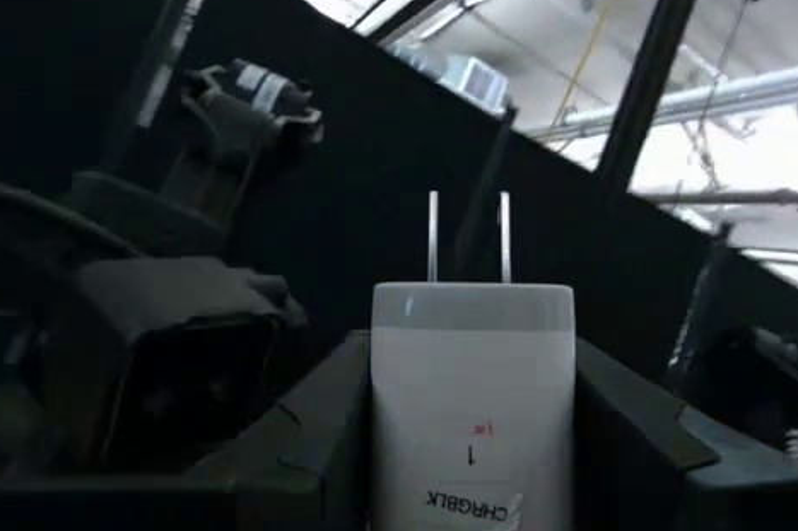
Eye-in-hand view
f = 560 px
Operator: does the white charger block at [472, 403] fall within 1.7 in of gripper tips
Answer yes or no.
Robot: yes
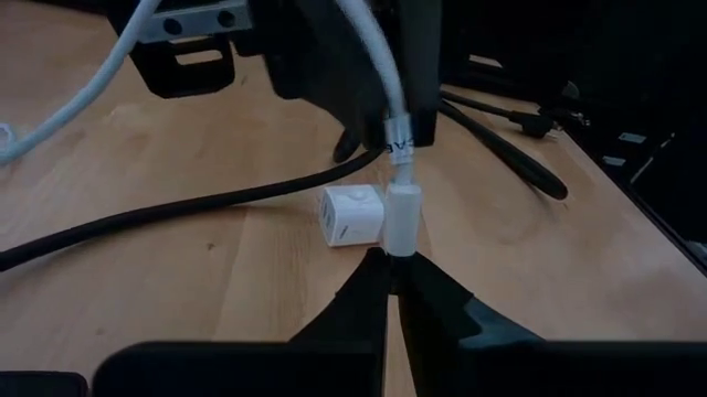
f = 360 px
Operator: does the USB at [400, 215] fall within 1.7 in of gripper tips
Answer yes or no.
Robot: yes
